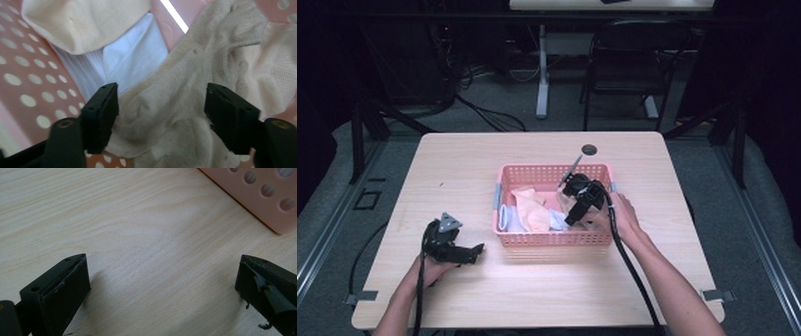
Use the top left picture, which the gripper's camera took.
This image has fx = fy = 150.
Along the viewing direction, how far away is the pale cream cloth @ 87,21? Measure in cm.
~13.0 centimetres
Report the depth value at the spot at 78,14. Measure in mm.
~130 millimetres
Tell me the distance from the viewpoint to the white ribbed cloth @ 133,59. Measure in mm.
~128 millimetres
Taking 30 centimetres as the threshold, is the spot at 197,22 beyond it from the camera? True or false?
false
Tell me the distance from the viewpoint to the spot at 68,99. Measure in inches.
~4.8 inches
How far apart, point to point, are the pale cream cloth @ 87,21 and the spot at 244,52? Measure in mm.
~148 millimetres
